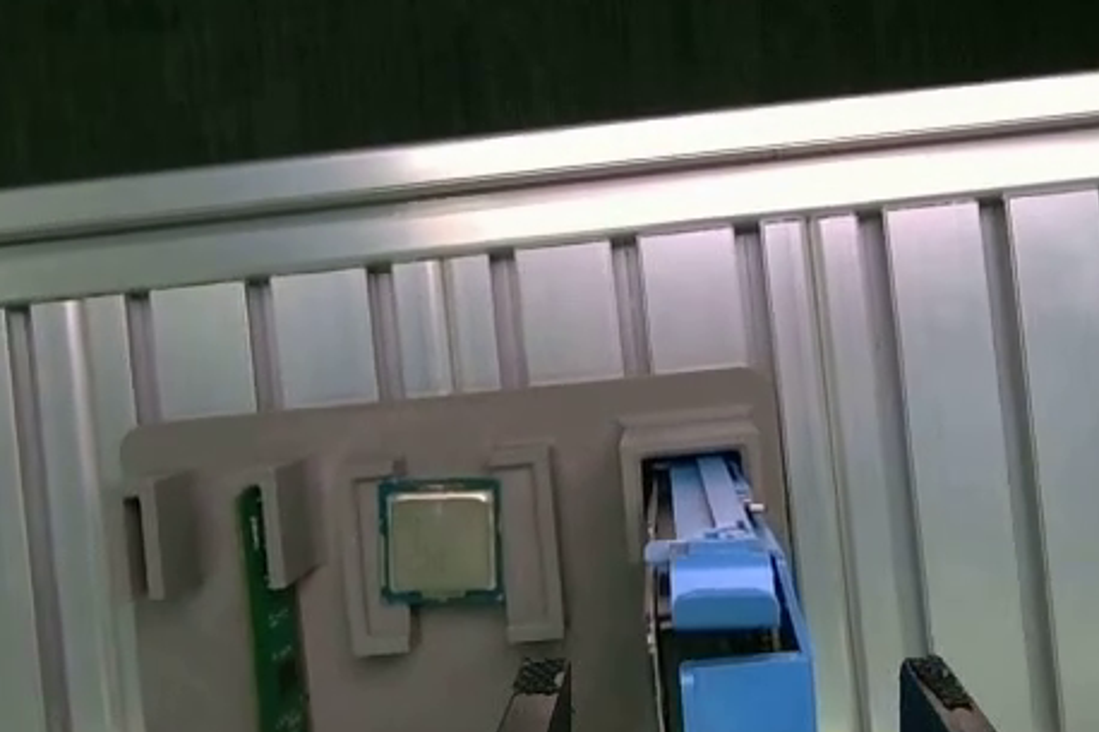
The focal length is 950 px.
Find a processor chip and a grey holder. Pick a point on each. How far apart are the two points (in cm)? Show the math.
Processor chip: at (440, 538), depth ~ 28.3 cm
Grey holder: at (200, 469), depth ~ 29.3 cm
Offset in the image plane ~ 8.0 cm
Depth offset = 29.3 - 28.3 = 1.0 cm
Total distance = sqrt(offset in the image plane**2 + depth offset**2) = sqrt(8.0**2 + 1.0**2) = 8.1 cm
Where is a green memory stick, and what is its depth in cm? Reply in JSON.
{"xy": [277, 637], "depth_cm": 27.9}
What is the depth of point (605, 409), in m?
0.296
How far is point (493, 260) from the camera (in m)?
0.305
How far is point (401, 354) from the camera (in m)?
0.303
